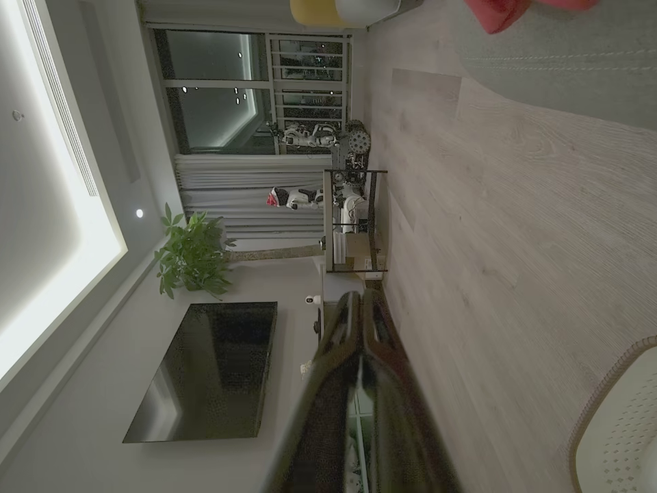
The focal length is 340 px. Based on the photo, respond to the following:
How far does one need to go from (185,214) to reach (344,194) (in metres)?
1.984

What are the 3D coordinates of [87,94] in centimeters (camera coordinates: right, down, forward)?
(-224.6, -141.8, 331.3)

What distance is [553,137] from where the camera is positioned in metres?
0.665

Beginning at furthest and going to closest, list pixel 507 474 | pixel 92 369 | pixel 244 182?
pixel 244 182 > pixel 92 369 > pixel 507 474

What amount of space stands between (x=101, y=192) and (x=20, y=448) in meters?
2.157

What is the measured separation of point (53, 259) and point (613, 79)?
3783mm

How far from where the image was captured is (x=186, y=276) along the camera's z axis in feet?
10.968

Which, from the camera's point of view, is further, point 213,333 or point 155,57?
point 155,57

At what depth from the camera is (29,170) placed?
2820 mm

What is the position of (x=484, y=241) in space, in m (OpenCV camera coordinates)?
(0.474, -0.015, 0.990)

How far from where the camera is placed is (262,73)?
12.032 feet

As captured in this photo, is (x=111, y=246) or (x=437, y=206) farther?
(x=111, y=246)

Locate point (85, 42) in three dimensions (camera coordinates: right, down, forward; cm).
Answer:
(-223.9, -189.2, 325.4)

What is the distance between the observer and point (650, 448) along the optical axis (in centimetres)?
40.0

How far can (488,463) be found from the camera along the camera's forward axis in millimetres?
1022

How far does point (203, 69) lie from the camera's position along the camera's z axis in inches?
145.19

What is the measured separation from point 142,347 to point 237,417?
3.830 ft

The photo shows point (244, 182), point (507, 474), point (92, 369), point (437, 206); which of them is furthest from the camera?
point (244, 182)

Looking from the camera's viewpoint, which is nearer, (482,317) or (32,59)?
(482,317)

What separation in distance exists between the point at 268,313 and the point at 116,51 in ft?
9.800

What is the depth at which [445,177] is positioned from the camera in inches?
50.86

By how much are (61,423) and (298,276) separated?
192.5cm

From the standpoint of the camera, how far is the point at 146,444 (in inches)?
80.27
